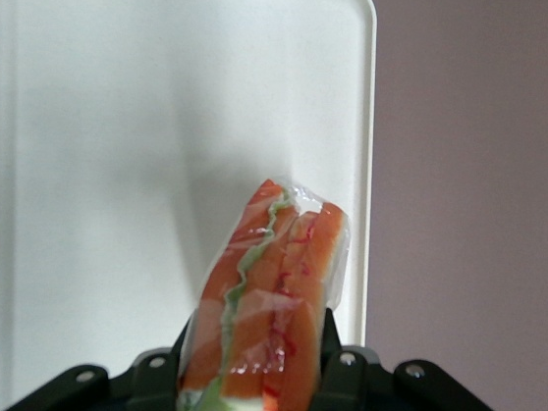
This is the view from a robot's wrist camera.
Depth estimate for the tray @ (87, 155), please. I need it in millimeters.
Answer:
267 mm.
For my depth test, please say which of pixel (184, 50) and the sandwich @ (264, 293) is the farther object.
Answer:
Pixel (184, 50).
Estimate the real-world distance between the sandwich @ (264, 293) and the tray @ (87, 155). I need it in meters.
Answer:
0.190 m.
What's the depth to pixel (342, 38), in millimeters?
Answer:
281 mm.
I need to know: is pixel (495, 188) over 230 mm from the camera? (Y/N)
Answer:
Y.
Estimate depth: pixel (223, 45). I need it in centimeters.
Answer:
27.2 cm.
